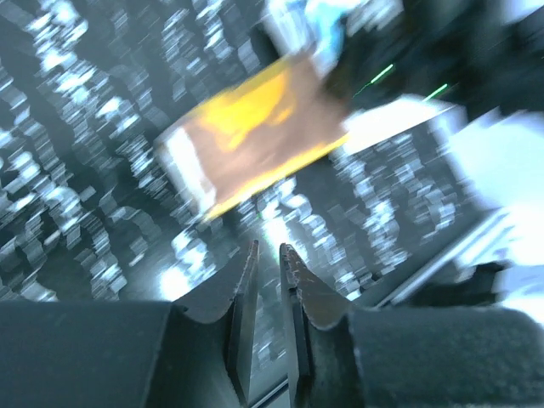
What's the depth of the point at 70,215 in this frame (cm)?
about 36.8 centimeters
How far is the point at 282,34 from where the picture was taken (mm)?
about 532 millimeters
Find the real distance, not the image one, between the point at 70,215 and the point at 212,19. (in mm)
about 353 millimeters
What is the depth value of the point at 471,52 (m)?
about 0.218 meters
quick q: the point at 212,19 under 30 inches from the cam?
yes
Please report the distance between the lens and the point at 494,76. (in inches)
about 8.5 inches
